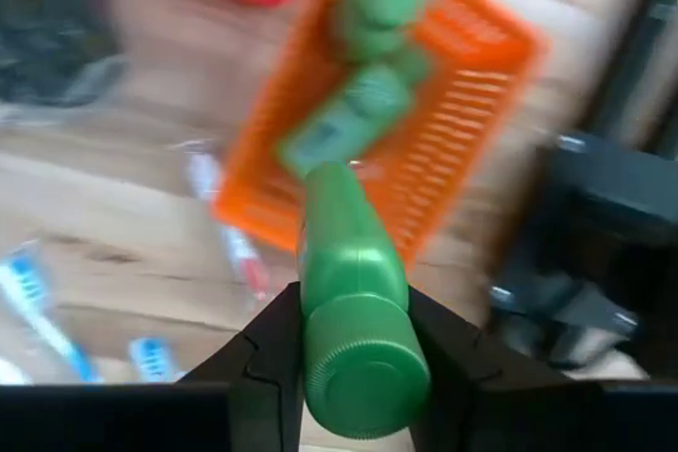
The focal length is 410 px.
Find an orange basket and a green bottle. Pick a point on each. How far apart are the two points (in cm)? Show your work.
Orange basket: at (482, 44), depth: about 22.5 cm
Green bottle: at (368, 374), depth: about 6.9 cm
Gap in the image plane: about 15.2 cm
Depth gap = 22.5 - 6.9 = 15.6 cm
Distance = sqrt(gap in the image plane^2 + depth gap^2) = sqrt(15.2^2 + 15.6^2) = 21.8 cm
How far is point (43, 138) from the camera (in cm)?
23.6
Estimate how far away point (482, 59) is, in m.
0.234
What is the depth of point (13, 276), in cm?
25.0
